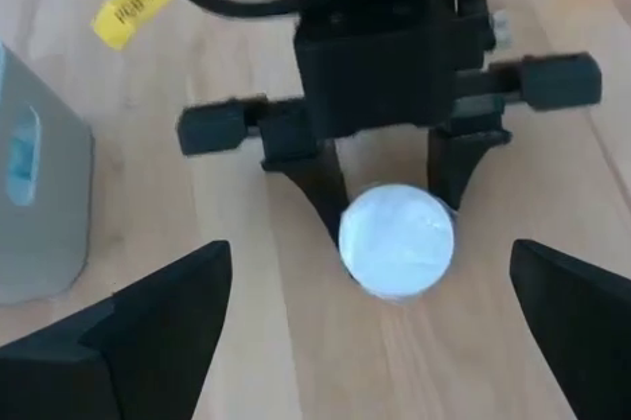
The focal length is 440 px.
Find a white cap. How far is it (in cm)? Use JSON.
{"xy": [397, 238], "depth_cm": 17.4}
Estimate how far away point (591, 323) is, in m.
0.079
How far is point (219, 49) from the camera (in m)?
0.306
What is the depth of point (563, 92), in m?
0.174
